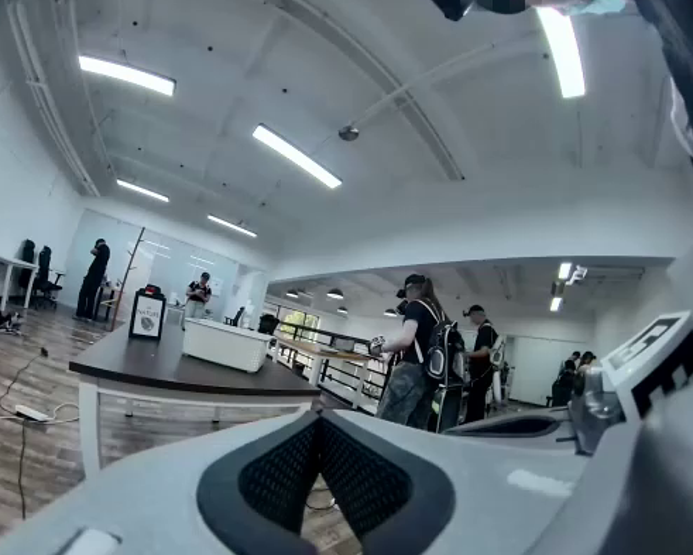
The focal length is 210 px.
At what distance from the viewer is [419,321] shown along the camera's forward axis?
1.465m

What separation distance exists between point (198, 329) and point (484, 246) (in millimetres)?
3035

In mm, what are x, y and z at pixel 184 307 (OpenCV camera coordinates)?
(-3492, 560, 3834)

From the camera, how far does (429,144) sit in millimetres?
2488

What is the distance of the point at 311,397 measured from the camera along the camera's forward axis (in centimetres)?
73.6

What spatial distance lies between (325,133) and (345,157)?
19.92 inches

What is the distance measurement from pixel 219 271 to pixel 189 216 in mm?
1675

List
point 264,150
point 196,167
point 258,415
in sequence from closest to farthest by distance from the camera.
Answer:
point 258,415 < point 264,150 < point 196,167

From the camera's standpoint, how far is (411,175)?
3337mm

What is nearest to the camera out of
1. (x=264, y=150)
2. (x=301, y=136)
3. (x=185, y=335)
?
(x=185, y=335)

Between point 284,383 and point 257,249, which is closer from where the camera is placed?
point 284,383

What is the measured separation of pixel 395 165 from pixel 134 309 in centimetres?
357.3

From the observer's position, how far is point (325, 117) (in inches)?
102.39

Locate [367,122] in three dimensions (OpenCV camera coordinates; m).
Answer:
(0.313, -2.052, 2.580)

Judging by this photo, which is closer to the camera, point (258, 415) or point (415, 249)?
point (258, 415)

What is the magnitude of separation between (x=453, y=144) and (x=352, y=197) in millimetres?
2091

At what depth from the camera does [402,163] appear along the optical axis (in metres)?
3.119

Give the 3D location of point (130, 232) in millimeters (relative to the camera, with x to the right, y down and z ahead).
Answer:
(-5046, -1279, 3649)

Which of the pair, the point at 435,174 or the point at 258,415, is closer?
the point at 258,415

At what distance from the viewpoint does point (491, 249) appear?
8.113 feet

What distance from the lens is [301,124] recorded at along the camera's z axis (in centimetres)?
274.7

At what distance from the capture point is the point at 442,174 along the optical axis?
3096mm

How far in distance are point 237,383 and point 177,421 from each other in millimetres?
1384
